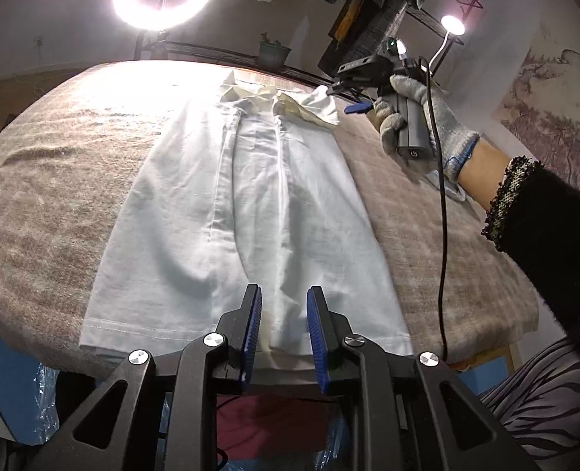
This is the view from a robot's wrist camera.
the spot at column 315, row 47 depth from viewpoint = 47.1 inches
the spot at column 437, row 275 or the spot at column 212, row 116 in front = the spot at column 437, row 275
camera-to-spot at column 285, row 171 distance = 10.5 inches
